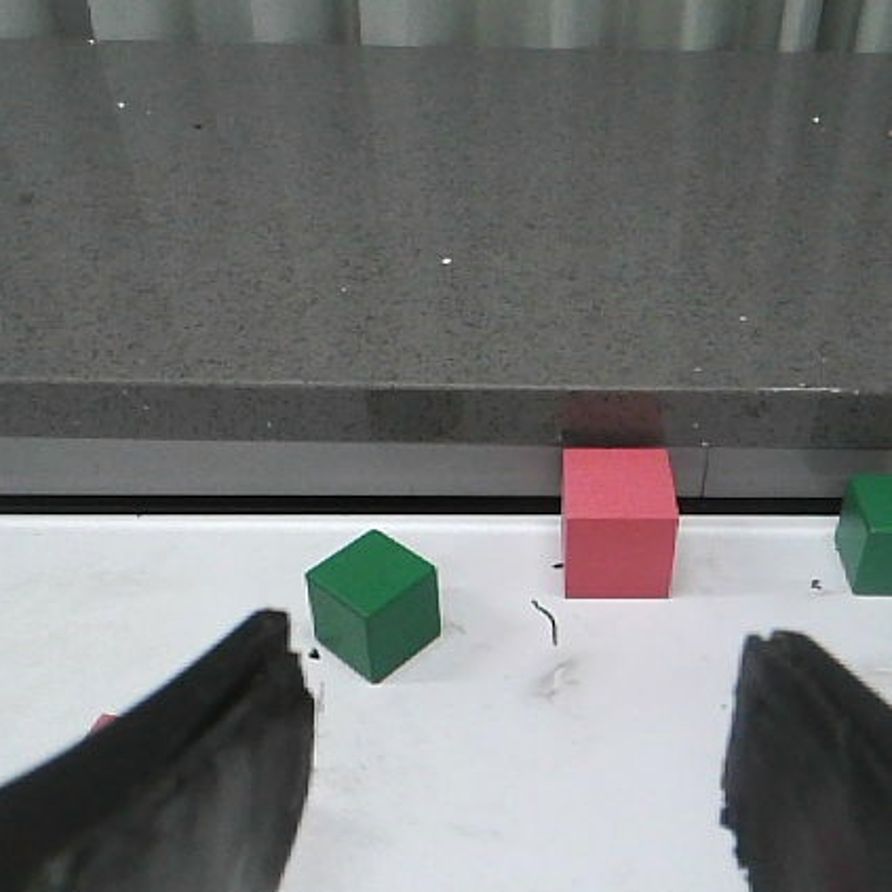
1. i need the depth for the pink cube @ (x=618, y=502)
54.5 cm.
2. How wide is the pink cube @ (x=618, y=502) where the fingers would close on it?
5.9 cm.
